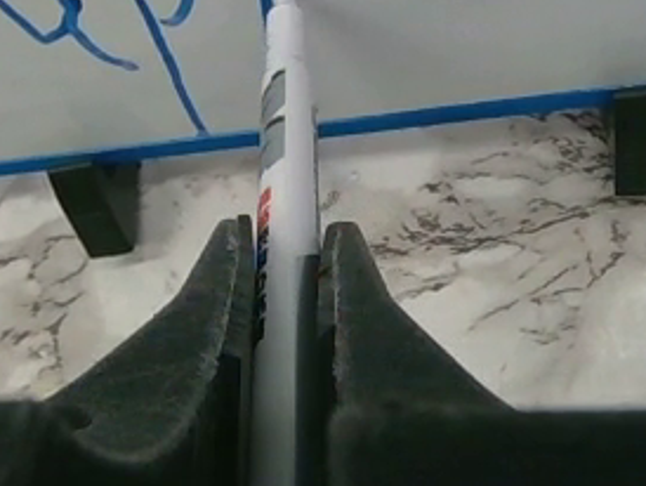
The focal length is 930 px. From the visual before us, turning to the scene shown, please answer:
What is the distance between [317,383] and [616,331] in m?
0.14

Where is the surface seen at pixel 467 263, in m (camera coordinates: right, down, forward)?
(0.038, 0.005, 0.241)

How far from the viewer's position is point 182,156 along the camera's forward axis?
0.881ft

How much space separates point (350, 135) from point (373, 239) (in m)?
0.03

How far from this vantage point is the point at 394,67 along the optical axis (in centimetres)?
21.7

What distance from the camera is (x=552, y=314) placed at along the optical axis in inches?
9.19

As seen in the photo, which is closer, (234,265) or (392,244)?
(234,265)

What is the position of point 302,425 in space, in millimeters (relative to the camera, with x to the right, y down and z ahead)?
(-2, 20, 106)

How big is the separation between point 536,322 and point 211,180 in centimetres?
9.8

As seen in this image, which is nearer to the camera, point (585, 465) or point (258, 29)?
point (585, 465)

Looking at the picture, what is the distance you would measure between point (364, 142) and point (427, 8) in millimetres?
60

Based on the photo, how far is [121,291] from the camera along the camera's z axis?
0.27 meters

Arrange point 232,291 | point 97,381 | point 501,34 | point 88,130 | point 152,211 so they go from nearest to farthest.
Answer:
point 97,381
point 232,291
point 501,34
point 88,130
point 152,211

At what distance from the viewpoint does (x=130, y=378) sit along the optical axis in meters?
0.09

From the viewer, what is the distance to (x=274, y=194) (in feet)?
0.48

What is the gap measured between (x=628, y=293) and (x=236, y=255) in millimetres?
133

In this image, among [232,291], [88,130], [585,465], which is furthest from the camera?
[88,130]

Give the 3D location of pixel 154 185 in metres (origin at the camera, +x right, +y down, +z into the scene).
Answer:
(-0.049, -0.017, 0.269)

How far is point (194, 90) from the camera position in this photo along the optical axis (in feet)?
0.75

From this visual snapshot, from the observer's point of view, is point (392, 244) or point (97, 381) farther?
point (392, 244)

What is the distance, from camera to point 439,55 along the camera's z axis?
21.2 cm

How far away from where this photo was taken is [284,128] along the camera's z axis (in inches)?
6.25

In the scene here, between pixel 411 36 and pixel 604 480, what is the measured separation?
0.18m
